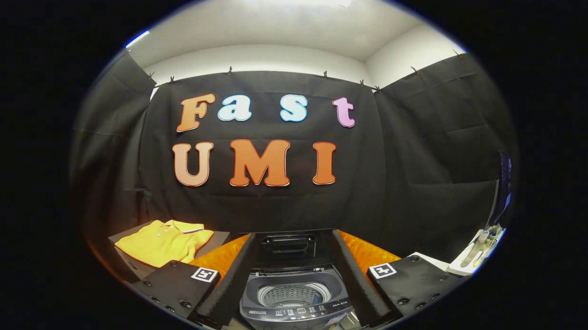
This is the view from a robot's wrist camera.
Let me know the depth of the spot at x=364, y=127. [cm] Roughly 110.5 centimetres.
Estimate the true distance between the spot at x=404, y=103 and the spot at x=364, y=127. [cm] About 52.9 centimetres, straight-line.
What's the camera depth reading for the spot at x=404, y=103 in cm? Looks like 98.6 centimetres.
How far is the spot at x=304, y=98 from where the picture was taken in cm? Around 102.0 centimetres.
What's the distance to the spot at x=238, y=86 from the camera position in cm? It's 93.4 centimetres away.
